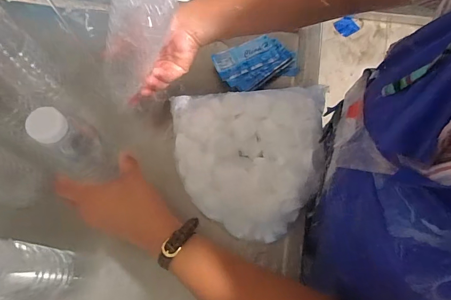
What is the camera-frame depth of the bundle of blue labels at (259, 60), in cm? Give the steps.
Opposite edges: (220, 81), (293, 52)
True size parallel to the image plane ≈ 12.3 cm
Apparent size = √((293 - 220)² + (81 - 52)²) = 79 px
Focal length ≈ 360 px
Distance from the camera = focal length × true size / apparent size = 360 × 12.3 / 79 = 56.1 cm
